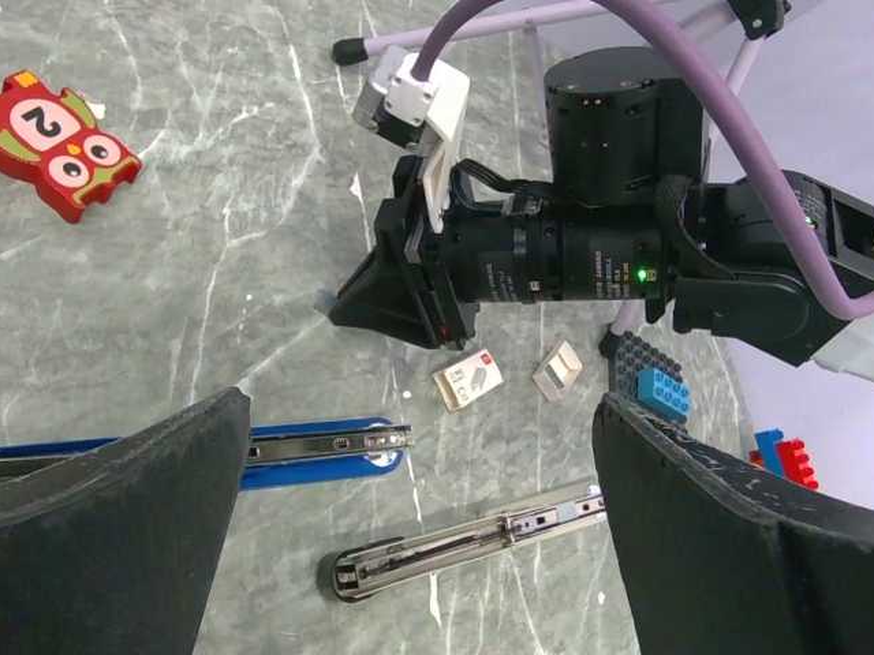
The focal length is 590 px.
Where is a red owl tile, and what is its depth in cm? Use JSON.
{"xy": [45, 146], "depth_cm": 29.5}
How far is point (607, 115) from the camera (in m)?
0.244
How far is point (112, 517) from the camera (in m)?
0.087
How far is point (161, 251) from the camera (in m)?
0.337
